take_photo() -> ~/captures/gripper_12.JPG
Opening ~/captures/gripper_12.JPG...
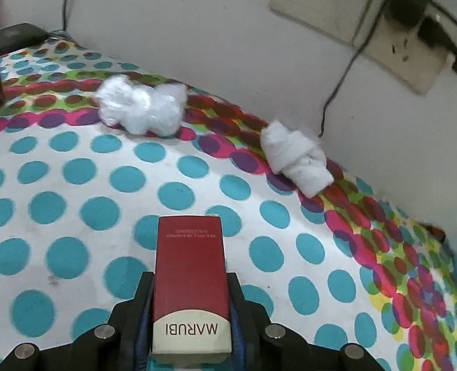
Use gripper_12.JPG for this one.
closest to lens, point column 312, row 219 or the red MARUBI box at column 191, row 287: the red MARUBI box at column 191, row 287
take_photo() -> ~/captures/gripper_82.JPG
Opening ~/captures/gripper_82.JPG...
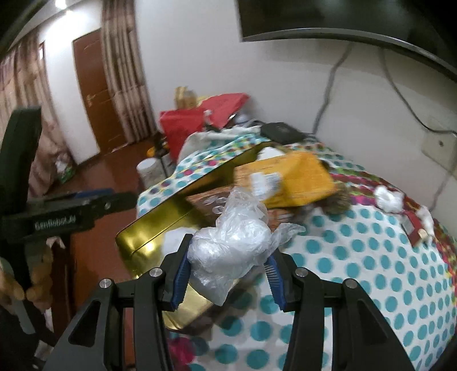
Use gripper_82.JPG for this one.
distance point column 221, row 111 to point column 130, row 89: 2216 mm
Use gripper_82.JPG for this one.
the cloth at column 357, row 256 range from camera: 188 mm
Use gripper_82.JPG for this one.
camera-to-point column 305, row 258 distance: 206 mm
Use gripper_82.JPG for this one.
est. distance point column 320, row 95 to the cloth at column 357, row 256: 396 mm
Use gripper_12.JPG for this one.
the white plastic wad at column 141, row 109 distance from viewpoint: 185 mm
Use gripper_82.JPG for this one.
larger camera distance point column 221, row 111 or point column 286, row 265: point column 221, row 111
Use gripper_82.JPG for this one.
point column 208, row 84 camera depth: 766 mm
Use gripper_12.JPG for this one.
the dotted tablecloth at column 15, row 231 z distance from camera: 114 mm
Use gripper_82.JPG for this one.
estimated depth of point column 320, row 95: 363 mm
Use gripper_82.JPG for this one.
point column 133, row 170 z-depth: 1692 mm
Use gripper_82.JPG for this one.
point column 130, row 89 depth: 1873 mm
